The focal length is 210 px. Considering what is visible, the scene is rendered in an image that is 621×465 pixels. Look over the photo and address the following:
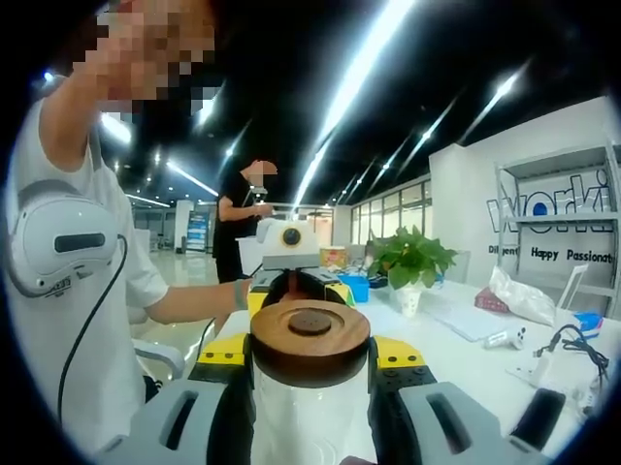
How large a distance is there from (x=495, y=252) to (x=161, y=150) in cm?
630.3

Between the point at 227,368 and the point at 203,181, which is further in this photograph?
the point at 203,181

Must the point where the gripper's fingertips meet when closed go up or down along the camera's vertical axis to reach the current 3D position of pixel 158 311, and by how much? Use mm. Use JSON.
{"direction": "down", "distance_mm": 103}

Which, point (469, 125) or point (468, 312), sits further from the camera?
point (469, 125)

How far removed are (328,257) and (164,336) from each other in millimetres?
1835

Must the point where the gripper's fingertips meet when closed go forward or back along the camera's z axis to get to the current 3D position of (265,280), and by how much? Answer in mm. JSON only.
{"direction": "forward", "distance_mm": 103}

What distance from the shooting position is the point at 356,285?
762 millimetres

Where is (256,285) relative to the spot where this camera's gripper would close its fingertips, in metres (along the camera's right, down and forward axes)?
(-0.076, -0.005, 0.084)

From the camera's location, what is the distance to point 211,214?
206.19 inches

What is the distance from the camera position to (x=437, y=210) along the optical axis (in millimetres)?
3167

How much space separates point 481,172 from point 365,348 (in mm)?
3326

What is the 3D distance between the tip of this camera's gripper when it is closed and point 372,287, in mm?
916

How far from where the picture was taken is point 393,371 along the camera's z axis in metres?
0.066

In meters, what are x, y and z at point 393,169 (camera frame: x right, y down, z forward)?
(1.748, -1.591, 4.352)

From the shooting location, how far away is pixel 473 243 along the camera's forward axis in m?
2.389

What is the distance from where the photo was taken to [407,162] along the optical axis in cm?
391.7

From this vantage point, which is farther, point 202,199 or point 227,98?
point 202,199

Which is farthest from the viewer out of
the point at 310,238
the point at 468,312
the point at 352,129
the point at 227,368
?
the point at 352,129

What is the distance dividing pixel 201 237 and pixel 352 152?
175.47 inches

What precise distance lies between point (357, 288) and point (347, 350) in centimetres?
70.9

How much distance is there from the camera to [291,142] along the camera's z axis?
3589 millimetres

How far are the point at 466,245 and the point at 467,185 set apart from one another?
3.038ft

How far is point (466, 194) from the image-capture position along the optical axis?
2.535 m

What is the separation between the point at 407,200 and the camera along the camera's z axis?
484.5 centimetres

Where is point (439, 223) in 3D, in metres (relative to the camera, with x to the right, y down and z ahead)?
(2.081, -0.255, 3.108)

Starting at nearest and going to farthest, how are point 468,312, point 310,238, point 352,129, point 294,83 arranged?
point 310,238, point 468,312, point 294,83, point 352,129

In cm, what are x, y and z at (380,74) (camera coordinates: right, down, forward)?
(76.1, -197.2, 181.8)
